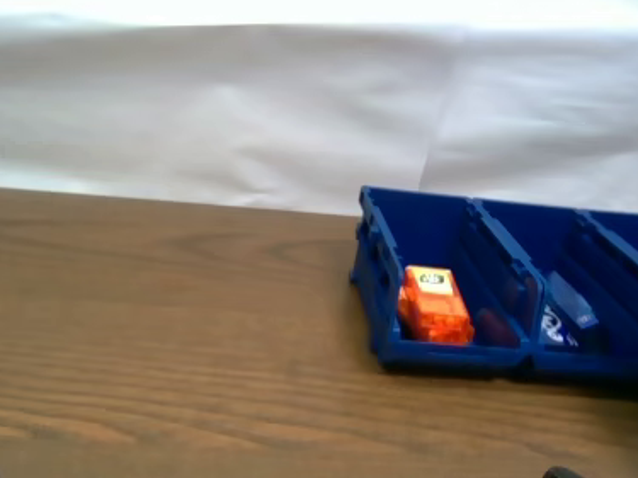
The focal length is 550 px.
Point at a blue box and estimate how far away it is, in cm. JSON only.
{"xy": [630, 259], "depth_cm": 40.9}
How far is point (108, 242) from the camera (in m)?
0.525
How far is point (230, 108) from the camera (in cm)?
56.3
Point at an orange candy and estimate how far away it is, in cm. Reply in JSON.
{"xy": [432, 312], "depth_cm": 38.7}
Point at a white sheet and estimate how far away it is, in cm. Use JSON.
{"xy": [232, 97], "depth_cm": 55.8}
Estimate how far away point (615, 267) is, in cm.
42.7
